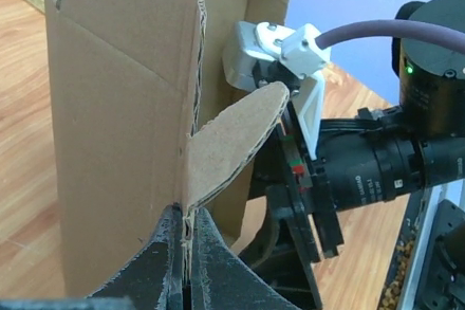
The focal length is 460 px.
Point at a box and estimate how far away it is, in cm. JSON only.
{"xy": [148, 3], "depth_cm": 13.0}
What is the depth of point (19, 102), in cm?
41.4
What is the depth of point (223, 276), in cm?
8.9
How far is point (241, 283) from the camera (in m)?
0.09
